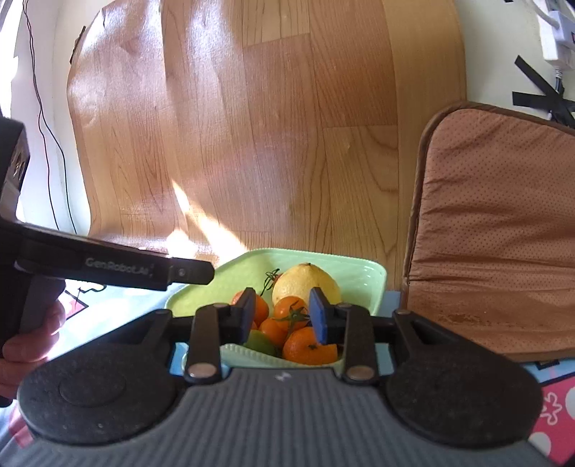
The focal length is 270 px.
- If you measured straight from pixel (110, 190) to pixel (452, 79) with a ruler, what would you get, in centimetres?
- ~62.4 centimetres
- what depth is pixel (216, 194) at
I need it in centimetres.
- ~38.9 centimetres
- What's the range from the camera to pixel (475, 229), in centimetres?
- ~26.2 centimetres
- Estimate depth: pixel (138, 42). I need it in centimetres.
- ~32.9 centimetres
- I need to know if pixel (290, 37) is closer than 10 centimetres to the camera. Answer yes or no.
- no
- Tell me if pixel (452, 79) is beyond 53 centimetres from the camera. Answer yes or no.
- no
